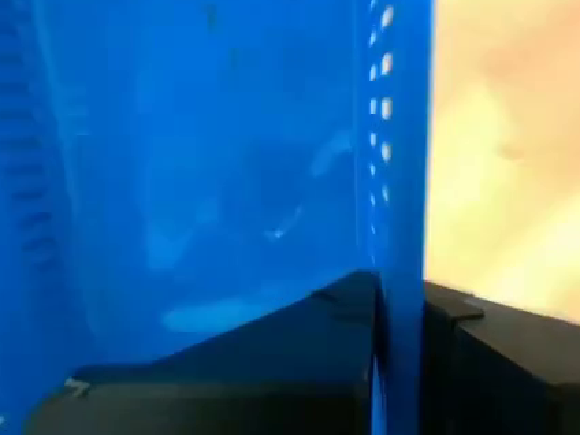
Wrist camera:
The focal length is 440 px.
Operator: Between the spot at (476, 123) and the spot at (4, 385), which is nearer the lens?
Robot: the spot at (4, 385)
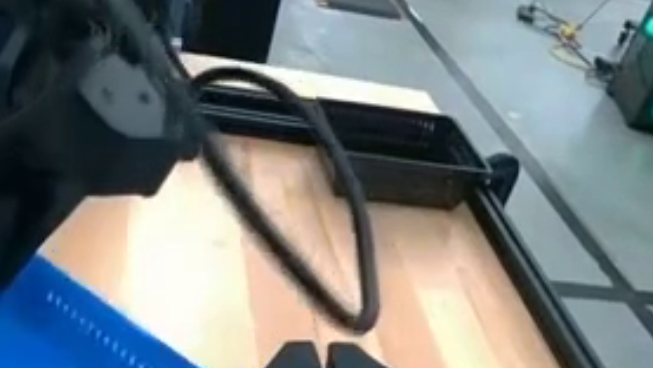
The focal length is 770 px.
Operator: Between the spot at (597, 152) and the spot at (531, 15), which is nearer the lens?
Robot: the spot at (597, 152)
